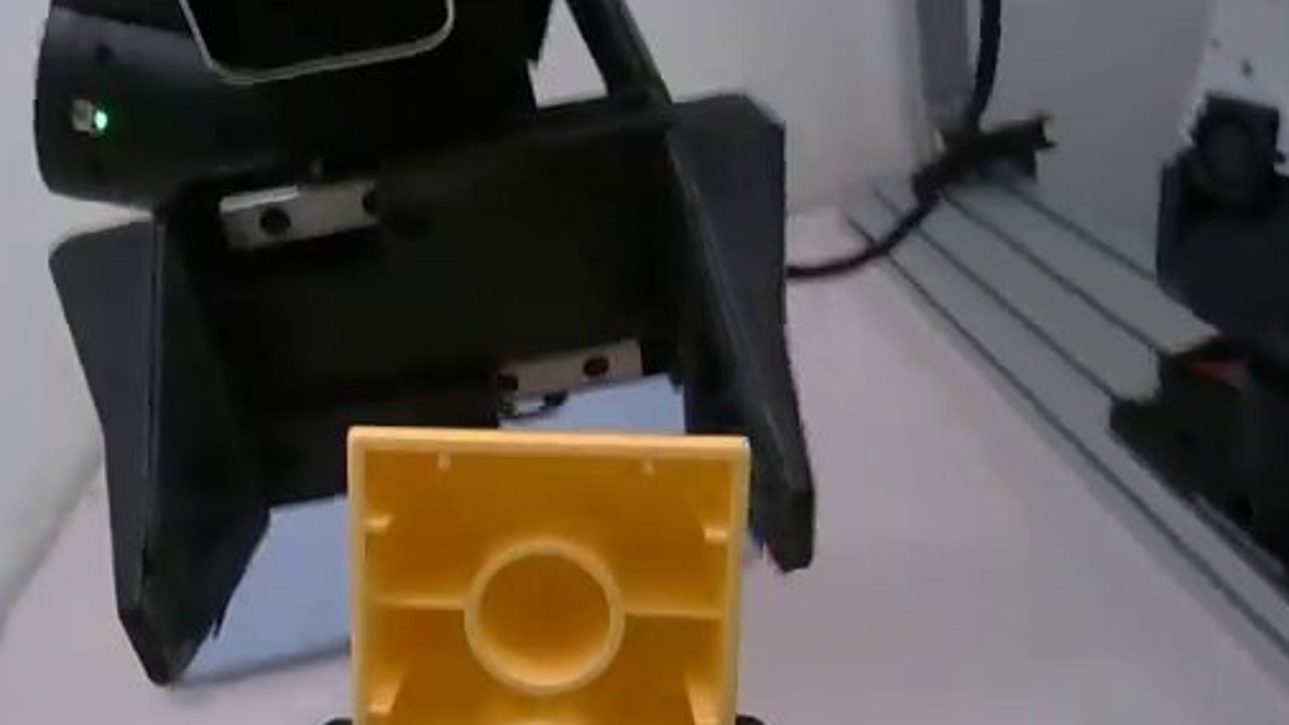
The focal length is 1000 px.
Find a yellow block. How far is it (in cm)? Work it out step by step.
Position in the image: (544, 578)
Edges: (356, 698), (733, 709)
Apparent size = sqrt((733 - 356)^2 + (709 - 698)^2) = 377 px
True size: about 3.1 cm
Distance = focal length * true size / apparent size = 1000 * 3.1 / 377 = 8.2 cm
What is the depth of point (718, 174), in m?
0.16
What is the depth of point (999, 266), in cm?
73.4
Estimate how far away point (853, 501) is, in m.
0.56
